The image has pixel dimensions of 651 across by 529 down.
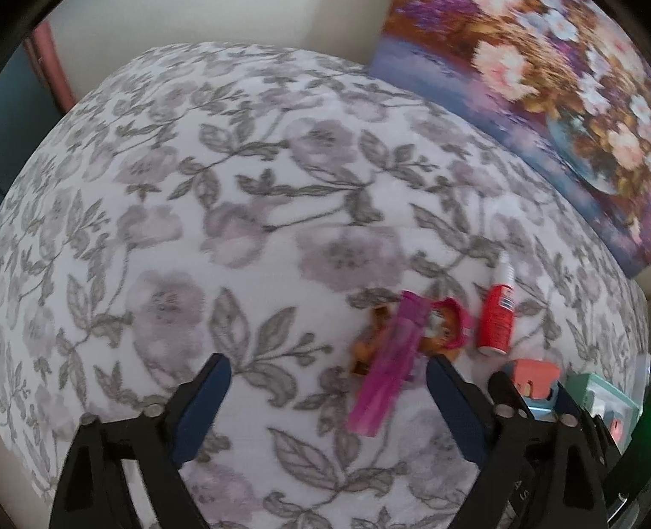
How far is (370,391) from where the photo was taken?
12.0cm

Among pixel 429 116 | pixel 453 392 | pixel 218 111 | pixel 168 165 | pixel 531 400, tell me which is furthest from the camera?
pixel 429 116

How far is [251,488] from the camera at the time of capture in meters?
0.115

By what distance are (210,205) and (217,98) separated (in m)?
0.156

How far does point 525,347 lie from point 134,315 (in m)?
0.307

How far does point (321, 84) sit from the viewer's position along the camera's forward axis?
256mm

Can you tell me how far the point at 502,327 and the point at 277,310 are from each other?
158 mm

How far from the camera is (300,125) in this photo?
0.223 metres

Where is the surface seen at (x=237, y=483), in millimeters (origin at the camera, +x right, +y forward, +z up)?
(-56, 115, -137)

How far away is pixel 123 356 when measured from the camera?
0.134 meters

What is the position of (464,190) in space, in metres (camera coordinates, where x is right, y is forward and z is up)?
(0.130, 0.215, 0.072)

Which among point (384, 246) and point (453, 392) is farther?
point (384, 246)

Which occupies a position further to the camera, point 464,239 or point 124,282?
point 464,239

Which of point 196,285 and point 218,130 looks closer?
point 196,285

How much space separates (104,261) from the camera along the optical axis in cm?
15.5

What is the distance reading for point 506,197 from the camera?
22.3 cm

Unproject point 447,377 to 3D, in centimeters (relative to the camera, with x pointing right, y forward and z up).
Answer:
(4.8, 8.8, -4.3)

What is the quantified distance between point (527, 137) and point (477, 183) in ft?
0.452

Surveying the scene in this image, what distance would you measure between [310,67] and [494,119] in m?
0.243

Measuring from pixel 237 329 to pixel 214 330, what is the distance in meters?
0.015

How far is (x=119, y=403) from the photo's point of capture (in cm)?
12.0

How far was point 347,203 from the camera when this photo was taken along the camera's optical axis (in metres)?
0.193

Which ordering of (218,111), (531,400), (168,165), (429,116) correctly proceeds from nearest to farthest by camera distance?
(531,400) → (168,165) → (218,111) → (429,116)
